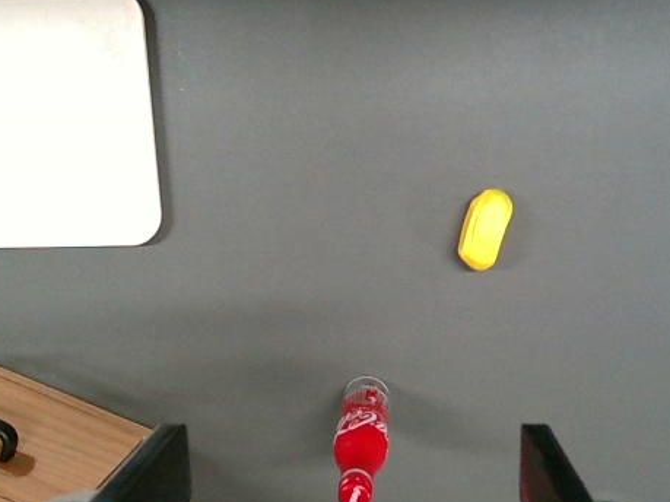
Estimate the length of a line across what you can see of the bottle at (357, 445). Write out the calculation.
Actual size ~ 5.1 cm
Edges: (333, 445), (387, 445)
Size in pixels = 387 - 333 = 54 px
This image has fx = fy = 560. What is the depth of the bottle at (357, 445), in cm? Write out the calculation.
Depth = focal length * actual size / size in pixels = 560 * 5.1 / 54 = 52.9 cm
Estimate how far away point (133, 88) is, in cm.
57.9
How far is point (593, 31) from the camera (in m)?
0.565
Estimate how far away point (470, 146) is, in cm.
58.7
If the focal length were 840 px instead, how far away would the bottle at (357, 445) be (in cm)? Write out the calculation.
Depth = focal length * actual size / size in pixels = 840 * 5.1 / 54 = 79.3 cm
